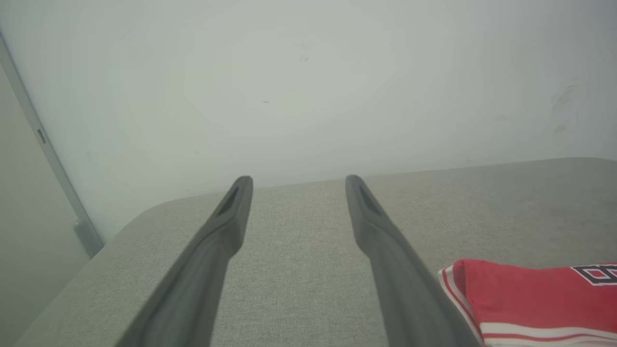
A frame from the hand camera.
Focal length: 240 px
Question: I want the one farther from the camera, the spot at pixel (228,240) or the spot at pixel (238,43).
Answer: The spot at pixel (238,43).

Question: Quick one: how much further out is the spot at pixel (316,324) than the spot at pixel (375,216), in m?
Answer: 0.146 metres.

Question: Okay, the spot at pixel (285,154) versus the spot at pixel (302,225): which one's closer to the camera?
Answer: The spot at pixel (302,225).

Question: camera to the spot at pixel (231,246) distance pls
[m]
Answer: 0.080 metres.

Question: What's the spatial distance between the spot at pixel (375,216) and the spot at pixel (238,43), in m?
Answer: 0.589 metres.

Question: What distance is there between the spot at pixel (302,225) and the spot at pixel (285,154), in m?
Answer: 0.321 metres.

